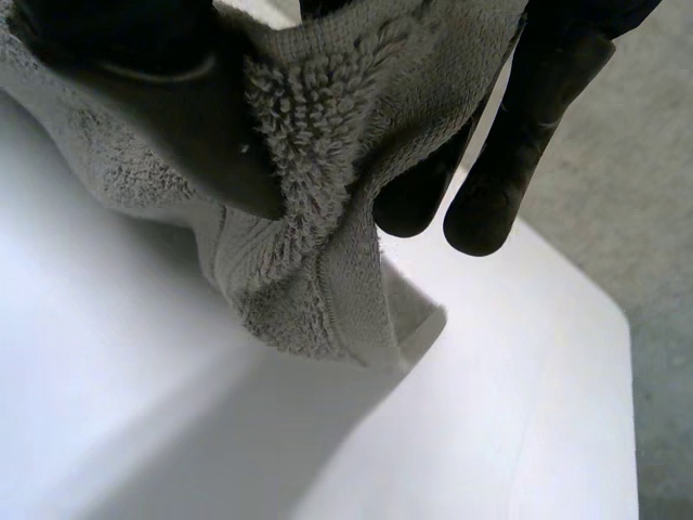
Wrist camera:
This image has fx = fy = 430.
* **camera proximity the spot at pixel x=617, y=405 vs the spot at pixel x=146, y=499:** spot at pixel x=146, y=499
* **estimated 3D distance, the spot at pixel x=617, y=496 to the spot at pixel x=21, y=439 (mm):** 462
* **the spot at pixel x=545, y=156 z distance from camera (mm):** 659
* **z offset the spot at pixel x=617, y=496 from the spot at pixel x=275, y=433 (mm):** 132
* **the spot at pixel x=21, y=439 compared to the spot at pixel x=91, y=349, nearer:** spot at pixel x=21, y=439
